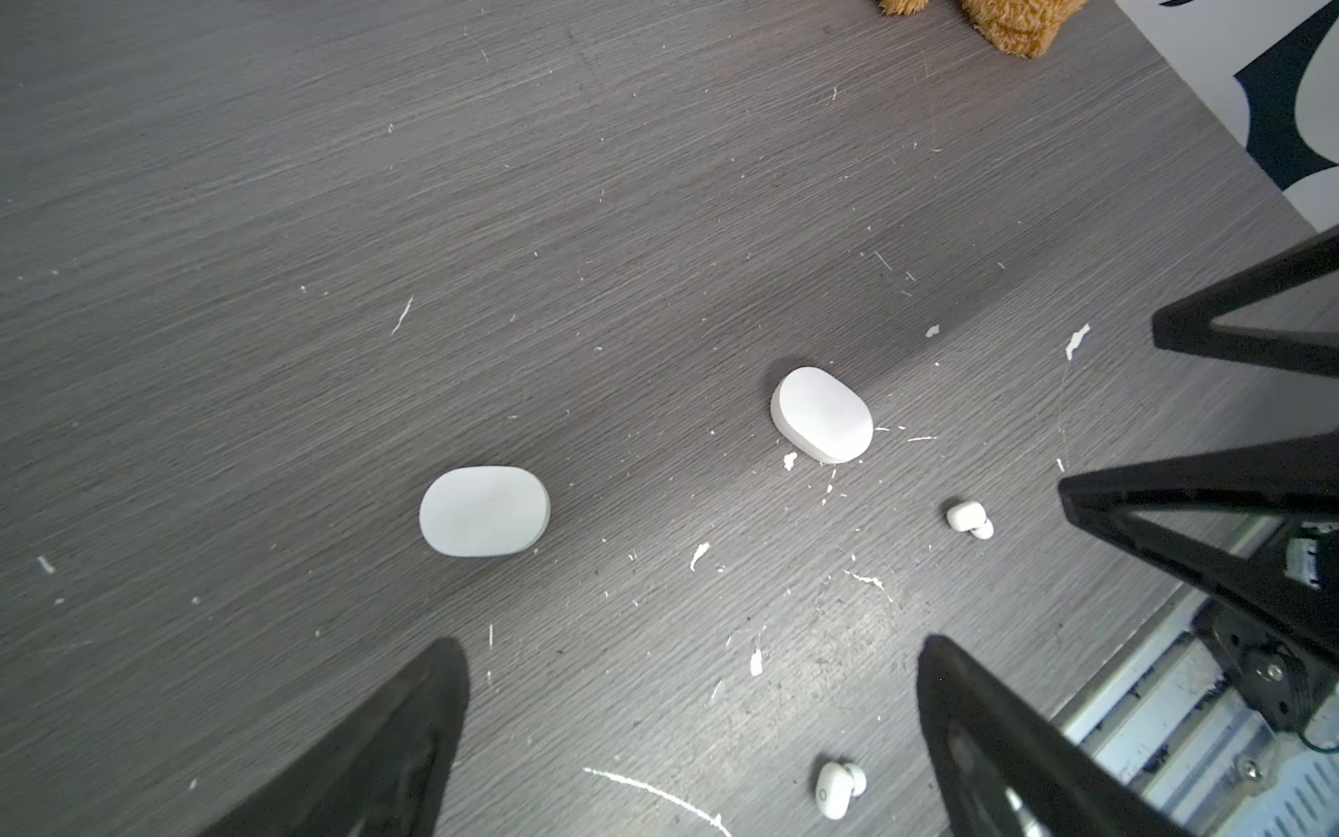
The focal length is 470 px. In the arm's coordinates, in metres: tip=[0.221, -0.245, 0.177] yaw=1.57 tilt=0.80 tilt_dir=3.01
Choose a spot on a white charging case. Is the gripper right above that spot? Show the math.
White charging case: pixel (485, 507)
Where the gripper would land: (641, 606)
Gap right in the image ≈ -0.078 m
Gap up in the image ≈ 0.045 m
Image right, in the arm's axes = (cos(yaw), sin(yaw)) = (cos(1.57), sin(1.57)) = (0.001, 1.000)
Image up, in the arm's axes = (-sin(yaw), cos(yaw)) = (-1.000, 0.001)
Move = gap right × image right + gap up × image up = -0.078 × (0.001, 1.000) + 0.045 × (-1.000, 0.001) = (-0.045, -0.078) m
Goal = tip + move = (0.221, -0.245) + (-0.045, -0.078) = (0.176, -0.323) m
Length of the move = √((-0.045)² + (-0.078)²) = 0.090 m
Lined up (within 0.02 m)? 0.090 ≥ 0.02, so no
